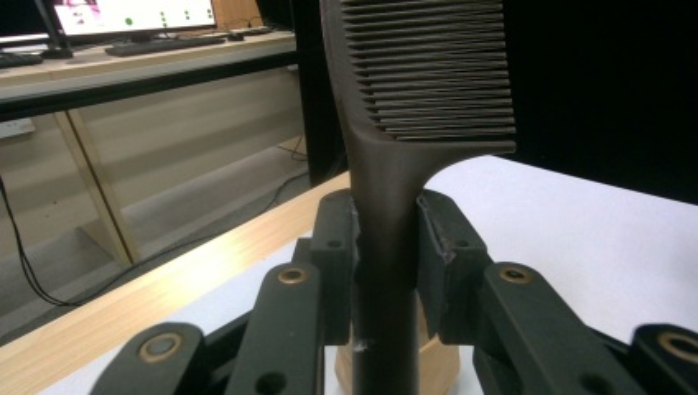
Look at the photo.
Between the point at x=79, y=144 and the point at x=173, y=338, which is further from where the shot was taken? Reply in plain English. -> The point at x=79, y=144 lies farther out.
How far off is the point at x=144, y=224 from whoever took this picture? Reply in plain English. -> 158.0 cm.
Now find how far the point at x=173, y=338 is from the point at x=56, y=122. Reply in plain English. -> I'd say 132.0 cm.
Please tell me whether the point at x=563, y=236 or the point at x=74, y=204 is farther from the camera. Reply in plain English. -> It would be the point at x=74, y=204.
